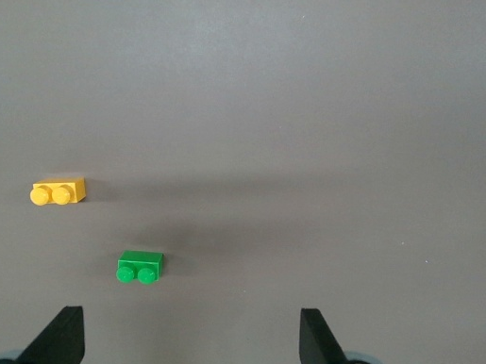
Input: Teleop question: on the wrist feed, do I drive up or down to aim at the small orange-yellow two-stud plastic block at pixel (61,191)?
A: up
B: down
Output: A: up
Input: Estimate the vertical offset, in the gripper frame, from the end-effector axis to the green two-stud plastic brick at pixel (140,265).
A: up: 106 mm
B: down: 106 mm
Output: B: down: 106 mm
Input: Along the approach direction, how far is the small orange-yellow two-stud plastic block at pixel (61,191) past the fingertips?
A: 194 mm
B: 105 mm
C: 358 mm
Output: C: 358 mm
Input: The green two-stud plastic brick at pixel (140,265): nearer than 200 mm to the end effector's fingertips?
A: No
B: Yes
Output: A: No
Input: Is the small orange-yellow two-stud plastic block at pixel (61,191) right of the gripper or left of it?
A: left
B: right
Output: A: left
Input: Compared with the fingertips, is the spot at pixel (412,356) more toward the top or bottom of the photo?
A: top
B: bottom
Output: B: bottom
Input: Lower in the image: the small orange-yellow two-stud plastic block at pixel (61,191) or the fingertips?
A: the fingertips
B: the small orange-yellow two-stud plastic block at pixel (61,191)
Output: A: the fingertips
